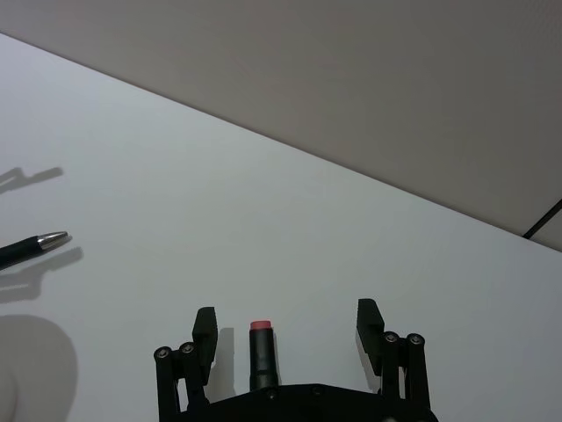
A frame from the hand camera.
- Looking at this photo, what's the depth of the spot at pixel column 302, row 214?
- 25.3 centimetres.
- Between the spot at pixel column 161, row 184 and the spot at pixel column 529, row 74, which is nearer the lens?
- The spot at pixel column 529, row 74.
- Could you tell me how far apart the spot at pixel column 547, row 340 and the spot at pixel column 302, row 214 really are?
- 16.6 centimetres.
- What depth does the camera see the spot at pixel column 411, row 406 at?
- 11.2 centimetres.
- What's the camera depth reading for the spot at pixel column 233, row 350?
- 19.8 centimetres.
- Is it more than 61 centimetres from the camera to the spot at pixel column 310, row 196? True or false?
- False.
